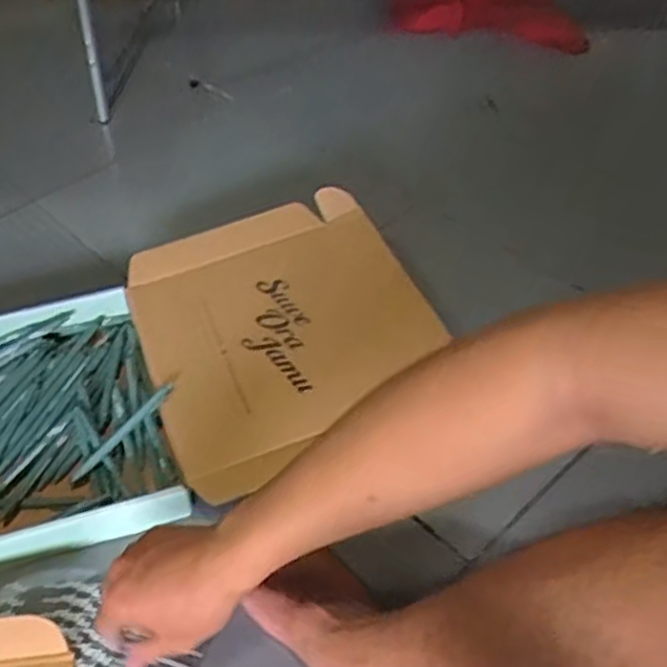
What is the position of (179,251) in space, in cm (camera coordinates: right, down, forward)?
(-18.9, -9.8, 88.5)

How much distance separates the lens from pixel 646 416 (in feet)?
1.092

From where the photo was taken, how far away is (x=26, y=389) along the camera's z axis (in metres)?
0.774

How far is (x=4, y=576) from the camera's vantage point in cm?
64.3

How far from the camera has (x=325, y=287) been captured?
809 mm

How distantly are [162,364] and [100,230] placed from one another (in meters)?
0.561

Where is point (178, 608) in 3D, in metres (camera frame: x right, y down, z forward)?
(-0.105, 0.185, 0.471)

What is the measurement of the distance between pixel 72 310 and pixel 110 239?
1.482ft

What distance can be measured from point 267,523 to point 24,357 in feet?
1.576

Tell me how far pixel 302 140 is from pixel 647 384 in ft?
3.659

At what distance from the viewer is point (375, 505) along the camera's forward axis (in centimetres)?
41.6

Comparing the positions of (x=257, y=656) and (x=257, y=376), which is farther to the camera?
(x=257, y=376)

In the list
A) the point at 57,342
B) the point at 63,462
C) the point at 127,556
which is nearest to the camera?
the point at 127,556

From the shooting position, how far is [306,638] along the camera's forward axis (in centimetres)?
55.3

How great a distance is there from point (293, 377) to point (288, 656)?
0.270 meters

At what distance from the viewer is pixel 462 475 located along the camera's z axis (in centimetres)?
39.2

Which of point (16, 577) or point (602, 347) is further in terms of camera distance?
point (16, 577)

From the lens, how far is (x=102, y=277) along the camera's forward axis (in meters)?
0.953

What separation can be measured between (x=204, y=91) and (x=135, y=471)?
0.810 m

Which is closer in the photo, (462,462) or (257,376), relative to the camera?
(462,462)

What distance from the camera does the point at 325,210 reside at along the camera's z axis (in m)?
0.908

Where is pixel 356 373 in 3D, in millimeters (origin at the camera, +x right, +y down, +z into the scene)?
(22, 41, 736)

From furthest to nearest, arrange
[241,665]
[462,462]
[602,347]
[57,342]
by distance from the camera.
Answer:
[57,342] > [241,665] > [462,462] > [602,347]
